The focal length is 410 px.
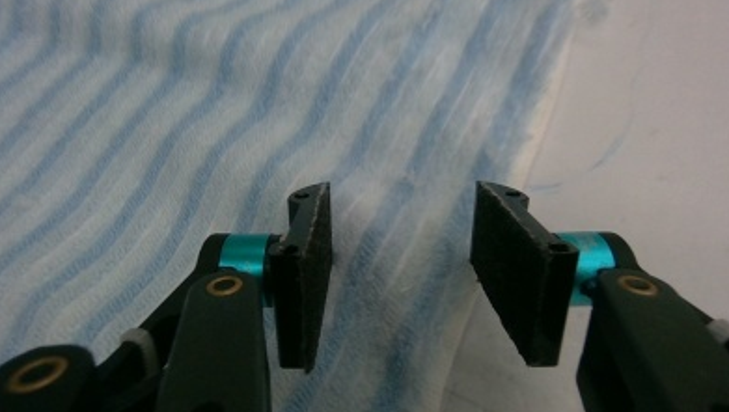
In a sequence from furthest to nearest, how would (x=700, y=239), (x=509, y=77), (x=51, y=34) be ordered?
(x=51, y=34)
(x=509, y=77)
(x=700, y=239)

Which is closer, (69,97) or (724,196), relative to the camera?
(724,196)

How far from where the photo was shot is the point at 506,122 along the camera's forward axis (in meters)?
0.131

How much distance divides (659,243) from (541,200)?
33 millimetres

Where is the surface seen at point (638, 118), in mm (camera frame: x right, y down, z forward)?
(88, -28, 129)

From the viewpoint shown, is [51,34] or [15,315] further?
[51,34]

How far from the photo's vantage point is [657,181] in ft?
0.395

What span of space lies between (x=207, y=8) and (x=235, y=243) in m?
0.122

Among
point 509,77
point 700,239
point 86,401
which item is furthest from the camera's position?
point 509,77

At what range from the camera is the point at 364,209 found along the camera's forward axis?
122 mm

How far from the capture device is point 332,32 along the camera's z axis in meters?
0.150

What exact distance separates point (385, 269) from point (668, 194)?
0.282 ft

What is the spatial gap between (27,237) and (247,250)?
93 millimetres

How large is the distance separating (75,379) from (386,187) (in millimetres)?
90

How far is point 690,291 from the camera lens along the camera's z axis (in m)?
0.108

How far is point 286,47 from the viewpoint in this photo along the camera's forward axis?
0.486 ft

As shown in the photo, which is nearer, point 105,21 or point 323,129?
point 323,129

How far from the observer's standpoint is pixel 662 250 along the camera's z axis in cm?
11.2

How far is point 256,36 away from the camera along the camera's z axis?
0.496ft

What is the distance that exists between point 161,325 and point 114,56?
130mm

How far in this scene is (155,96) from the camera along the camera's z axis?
143mm

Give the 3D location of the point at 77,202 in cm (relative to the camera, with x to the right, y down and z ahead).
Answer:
(-9.2, -0.1, 12.8)

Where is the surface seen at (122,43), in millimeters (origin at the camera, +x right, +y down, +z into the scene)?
(-93, -63, 154)
